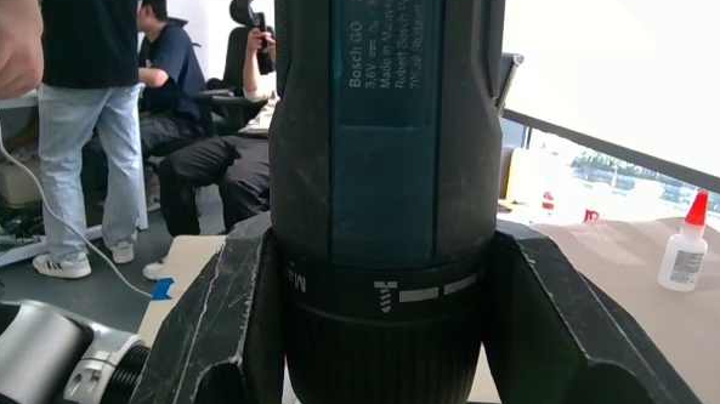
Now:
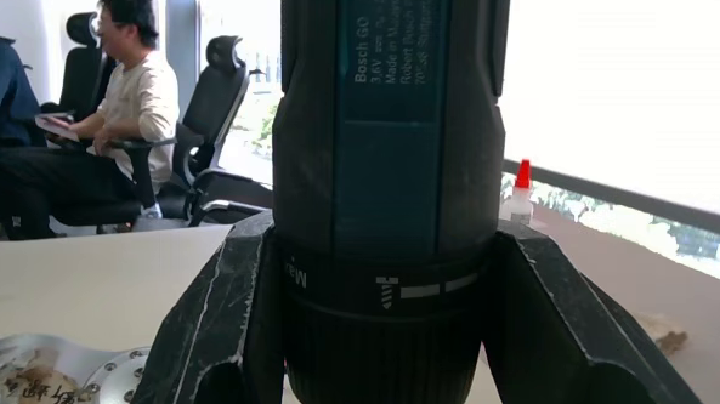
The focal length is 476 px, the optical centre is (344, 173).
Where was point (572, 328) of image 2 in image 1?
on the gripper
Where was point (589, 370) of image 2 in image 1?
on the gripper
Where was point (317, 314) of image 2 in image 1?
on the gripper
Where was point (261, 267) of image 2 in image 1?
on the gripper
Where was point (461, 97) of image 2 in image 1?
on the gripper
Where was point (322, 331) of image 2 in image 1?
on the gripper
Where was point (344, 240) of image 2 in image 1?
on the gripper
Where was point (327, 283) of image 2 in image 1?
on the gripper
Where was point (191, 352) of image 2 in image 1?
on the gripper
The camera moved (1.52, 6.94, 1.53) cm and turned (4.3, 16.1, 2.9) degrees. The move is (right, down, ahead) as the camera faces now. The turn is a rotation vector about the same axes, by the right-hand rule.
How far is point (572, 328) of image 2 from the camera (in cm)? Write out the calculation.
Same point in image 1: it moves with the camera, so can't triangulate
Estimated depth ≈ 5.9 cm
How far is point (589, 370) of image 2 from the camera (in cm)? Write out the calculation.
Same point in image 1: it moves with the camera, so can't triangulate
Estimated depth ≈ 5.7 cm
